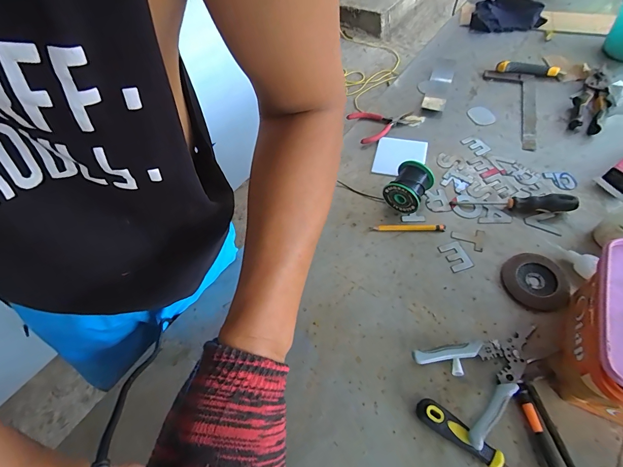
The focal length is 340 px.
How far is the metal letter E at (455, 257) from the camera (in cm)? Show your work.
Edge pixels: (447, 243), (464, 270)
True size parallel to the image plane ≈ 5.4 cm
Size in the image = √((464 - 447)² + (270 - 243)²) = 32 px
Distance = focal length × true size / size in the image = 340 × 5.4 / 32 = 57.4 cm
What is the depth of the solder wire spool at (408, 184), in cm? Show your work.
Edge pixels: (423, 163), (394, 209)
True size parallel to the image plane ≈ 10.0 cm
Size in the image = √((423 - 394)² + (209 - 163)²) = 54 px
Distance = focal length × true size / size in the image = 340 × 10.0 / 54 = 63.0 cm
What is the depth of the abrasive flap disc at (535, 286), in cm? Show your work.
Edge pixels: (501, 281), (568, 281)
True size parallel to the image plane ≈ 10.7 cm
Size in the image = 568 - 501 = 67 px
Distance = focal length × true size / size in the image = 340 × 10.7 / 67 = 54.3 cm
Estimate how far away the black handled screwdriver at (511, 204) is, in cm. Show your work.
Edge pixels: (451, 206), (579, 202)
True size parallel to the image plane ≈ 23.0 cm
Size in the image = √((579 - 451)² + (206 - 202)²) = 128 px
Distance = focal length × true size / size in the image = 340 × 23.0 / 128 = 61.1 cm
